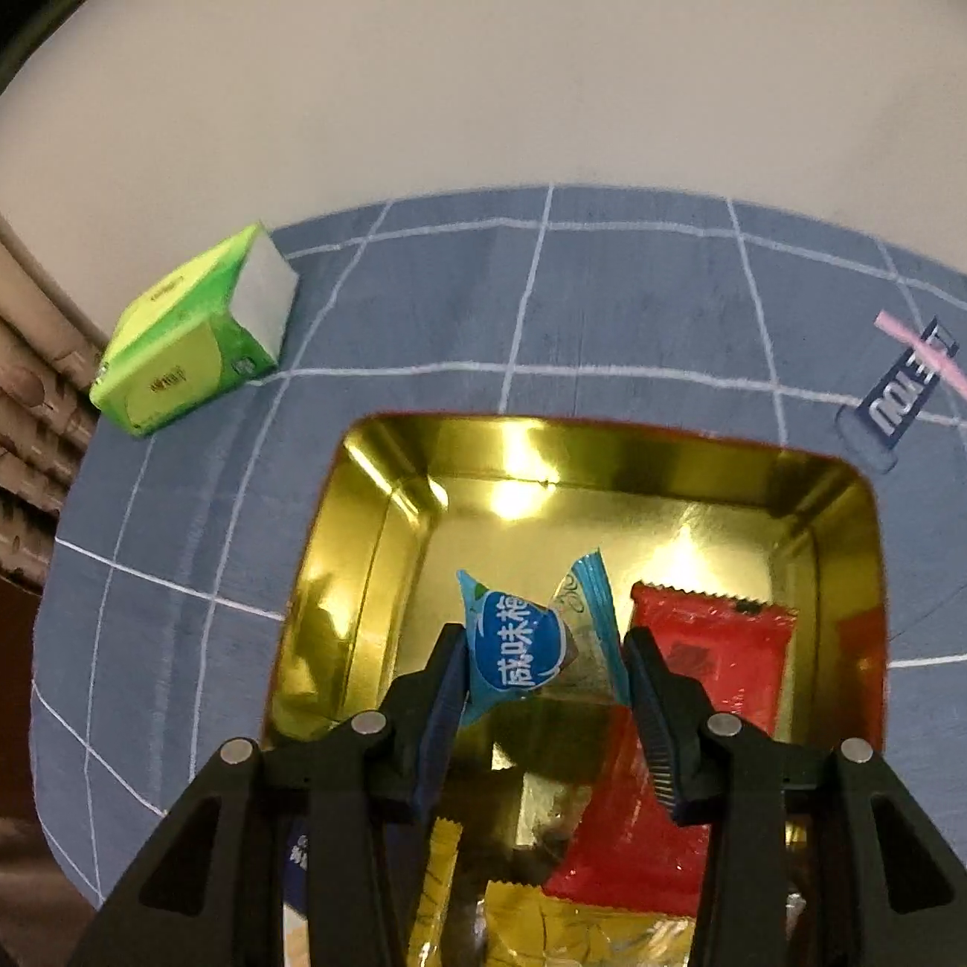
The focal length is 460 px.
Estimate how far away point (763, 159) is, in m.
0.212
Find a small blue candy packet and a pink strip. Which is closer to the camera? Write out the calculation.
Small blue candy packet: at (559, 649), depth ≈ 10.4 cm
Pink strip: at (886, 323), depth ≈ 19.8 cm
Depths: 10.4 < 19.8
Closer to the camera: small blue candy packet
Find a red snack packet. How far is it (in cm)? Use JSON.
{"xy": [629, 858], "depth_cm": 10.1}
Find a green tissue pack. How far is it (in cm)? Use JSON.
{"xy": [208, 330], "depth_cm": 17.5}
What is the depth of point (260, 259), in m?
0.204
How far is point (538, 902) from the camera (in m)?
0.096
